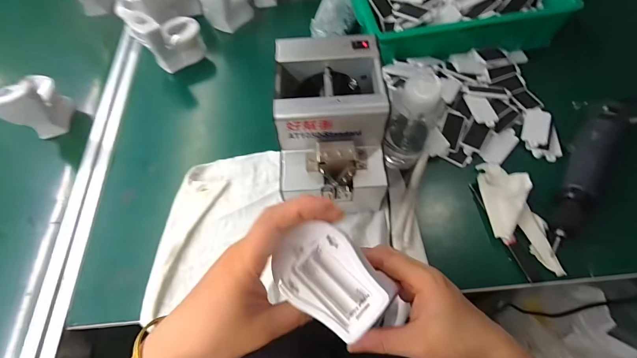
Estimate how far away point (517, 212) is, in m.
0.389
